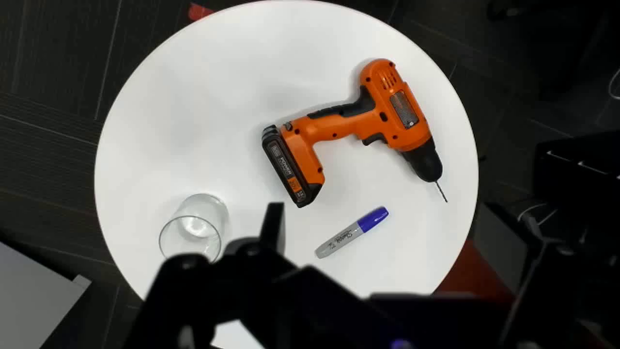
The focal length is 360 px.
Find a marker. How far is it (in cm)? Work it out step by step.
Location: (351, 233)
Edges: (317, 256), (386, 209)
Span in the image = sqrt((386 - 317)^2 + (256 - 209)^2) = 83 px
True span ≈ 13.5 cm
Depth = focal length * true span / span in the image = 360 * 13.5 / 83 = 58.6 cm
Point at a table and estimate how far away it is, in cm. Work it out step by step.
Location: (159, 126)
Edges: (97, 151), (475, 146)
Span in the image = sqrt((475 - 97)^2 + (151 - 146)^2) = 378 px
True span ≈ 56.6 cm
Depth = focal length * true span / span in the image = 360 * 56.6 / 378 = 53.9 cm
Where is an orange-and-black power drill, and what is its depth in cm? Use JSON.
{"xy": [348, 121], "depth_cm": 48.6}
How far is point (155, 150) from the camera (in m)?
0.520
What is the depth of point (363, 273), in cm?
61.5
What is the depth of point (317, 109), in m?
0.522
